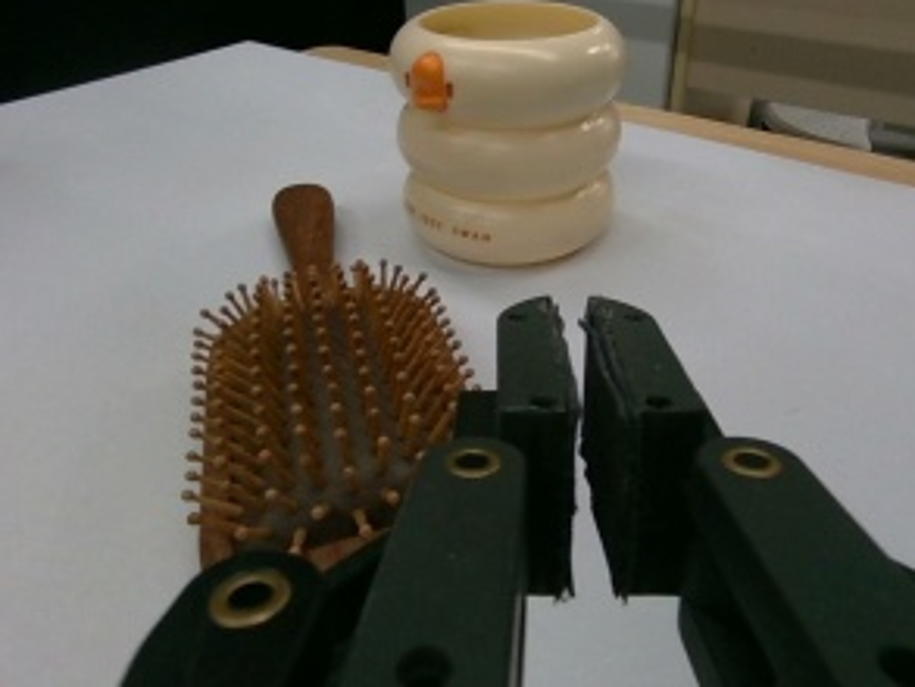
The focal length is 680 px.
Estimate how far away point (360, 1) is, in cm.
150.9
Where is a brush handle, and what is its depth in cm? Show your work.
Location: (304, 201)
Edges: (279, 231), (332, 231)
Size in the image = 332 − 279 = 53 px
Physical size ≈ 2.5 cm
Depth = focal length × physical size ÷ size in the image = 680 × 2.5 ÷ 53 = 32.1 cm
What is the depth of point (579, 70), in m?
0.269
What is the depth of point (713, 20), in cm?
138.2
